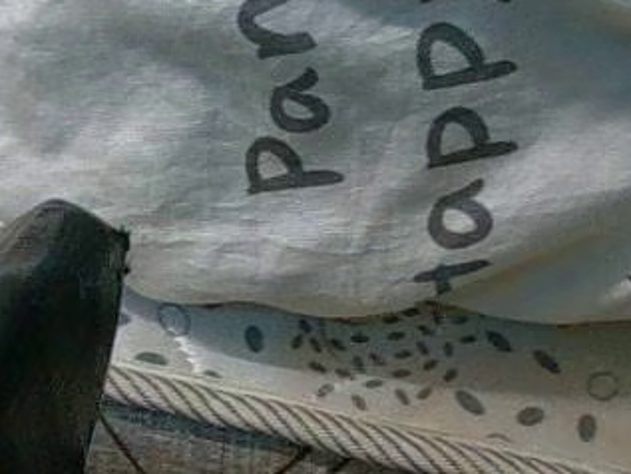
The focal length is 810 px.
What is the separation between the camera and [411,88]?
17.7 cm

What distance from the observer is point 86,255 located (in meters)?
0.09

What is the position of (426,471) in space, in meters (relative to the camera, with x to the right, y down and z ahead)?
(0.029, 0.061, 0.214)

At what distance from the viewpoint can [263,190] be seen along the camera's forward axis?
19.7 centimetres

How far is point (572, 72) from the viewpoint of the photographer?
17.1 centimetres

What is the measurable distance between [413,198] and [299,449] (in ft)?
0.25

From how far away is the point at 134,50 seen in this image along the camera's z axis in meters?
0.19

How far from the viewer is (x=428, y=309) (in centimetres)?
24.8

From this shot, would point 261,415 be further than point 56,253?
Yes

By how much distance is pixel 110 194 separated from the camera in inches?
8.08

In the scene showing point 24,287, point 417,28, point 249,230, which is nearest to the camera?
point 24,287

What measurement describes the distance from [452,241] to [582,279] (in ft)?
0.11

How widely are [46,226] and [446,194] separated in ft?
0.39

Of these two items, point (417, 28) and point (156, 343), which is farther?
point (156, 343)

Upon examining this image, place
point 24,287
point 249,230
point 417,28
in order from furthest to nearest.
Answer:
point 249,230, point 417,28, point 24,287

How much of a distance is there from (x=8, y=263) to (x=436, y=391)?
17.0 centimetres

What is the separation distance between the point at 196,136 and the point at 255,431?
0.08 m

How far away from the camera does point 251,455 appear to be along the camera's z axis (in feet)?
0.72

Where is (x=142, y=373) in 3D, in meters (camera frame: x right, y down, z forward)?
(-0.046, 0.036, 0.217)

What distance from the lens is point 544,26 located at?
0.17m

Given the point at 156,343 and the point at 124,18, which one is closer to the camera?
the point at 124,18

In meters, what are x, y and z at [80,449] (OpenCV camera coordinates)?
(-0.025, 0.023, 0.089)

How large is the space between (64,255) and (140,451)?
0.494 feet
